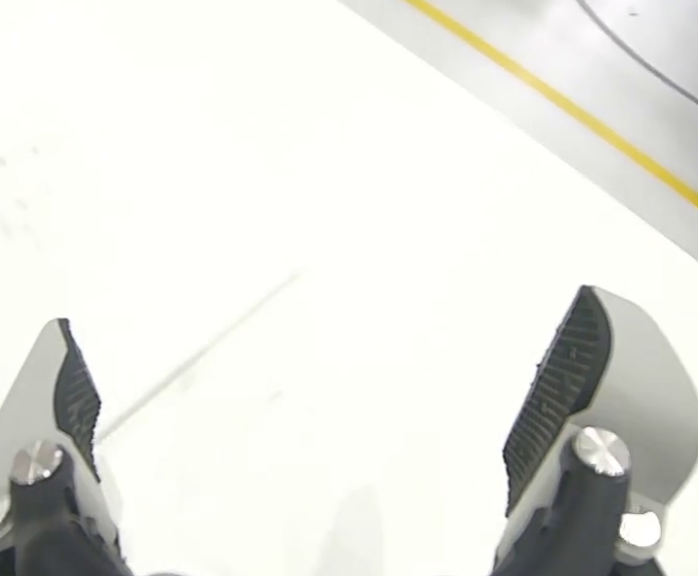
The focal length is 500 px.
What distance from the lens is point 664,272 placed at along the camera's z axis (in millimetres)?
361

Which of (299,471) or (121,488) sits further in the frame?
(299,471)

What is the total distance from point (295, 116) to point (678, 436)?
0.280 metres

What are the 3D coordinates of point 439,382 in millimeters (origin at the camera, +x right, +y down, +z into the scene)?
(47, 48, 258)

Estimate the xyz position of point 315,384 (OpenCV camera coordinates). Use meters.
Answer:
(-0.015, 0.046, 0.235)

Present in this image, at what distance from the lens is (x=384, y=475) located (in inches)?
8.90

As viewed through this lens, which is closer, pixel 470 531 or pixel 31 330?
pixel 31 330

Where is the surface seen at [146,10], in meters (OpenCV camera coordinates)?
(-0.137, -0.192, 0.319)

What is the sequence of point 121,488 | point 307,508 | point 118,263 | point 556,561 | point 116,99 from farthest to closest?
1. point 116,99
2. point 118,263
3. point 307,508
4. point 121,488
5. point 556,561

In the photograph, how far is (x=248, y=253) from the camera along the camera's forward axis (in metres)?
0.256

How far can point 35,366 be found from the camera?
94 millimetres

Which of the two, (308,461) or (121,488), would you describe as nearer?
(121,488)

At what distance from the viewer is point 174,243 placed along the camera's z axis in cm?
24.4

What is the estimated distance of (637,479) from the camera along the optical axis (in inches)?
3.43

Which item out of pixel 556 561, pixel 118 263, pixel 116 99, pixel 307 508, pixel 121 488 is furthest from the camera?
pixel 116 99

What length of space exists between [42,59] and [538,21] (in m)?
2.440

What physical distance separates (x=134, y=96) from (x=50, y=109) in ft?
0.160

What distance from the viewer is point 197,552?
18.5 centimetres

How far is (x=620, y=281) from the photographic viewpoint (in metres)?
0.341

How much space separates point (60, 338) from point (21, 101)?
227 mm

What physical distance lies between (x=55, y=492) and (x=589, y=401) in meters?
0.091

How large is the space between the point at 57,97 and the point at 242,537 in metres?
0.255

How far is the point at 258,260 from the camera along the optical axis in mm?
256
